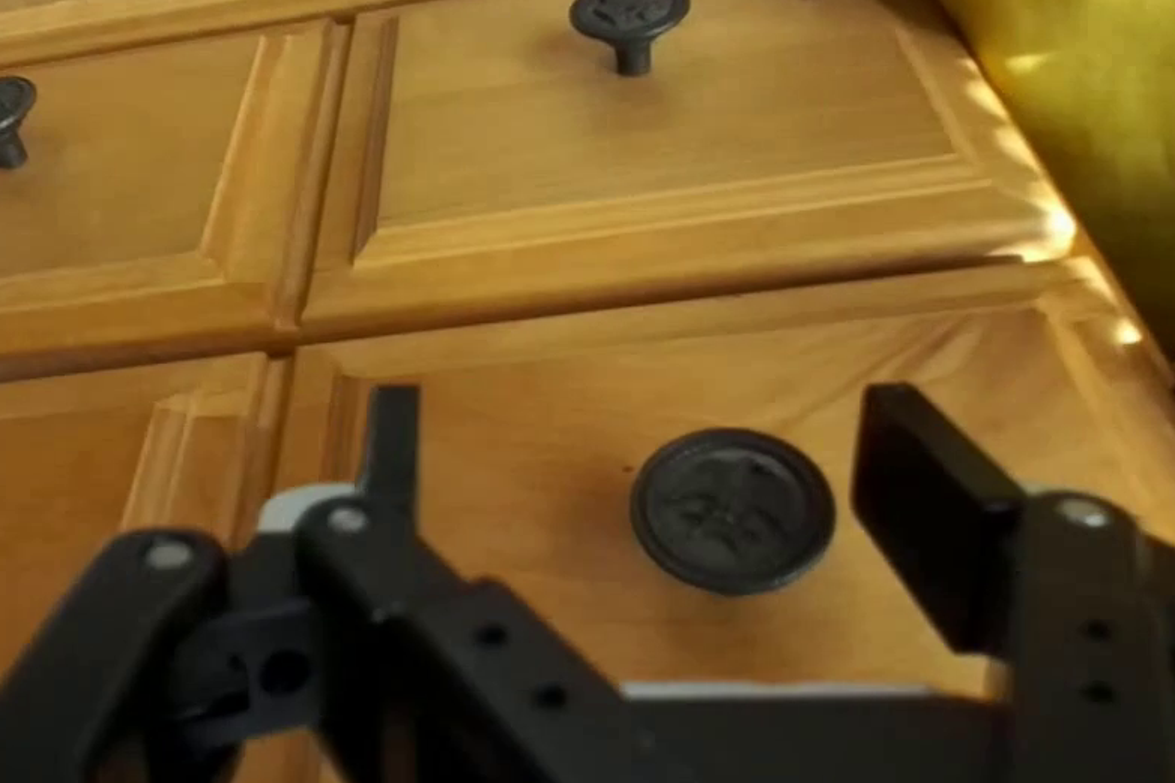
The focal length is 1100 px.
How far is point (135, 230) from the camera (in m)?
0.29
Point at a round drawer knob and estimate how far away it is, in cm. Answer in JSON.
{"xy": [733, 513], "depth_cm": 18.0}
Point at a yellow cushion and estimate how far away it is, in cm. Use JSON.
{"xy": [1145, 26], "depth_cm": 26.8}
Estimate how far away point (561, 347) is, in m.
0.23
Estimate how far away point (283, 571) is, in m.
0.12
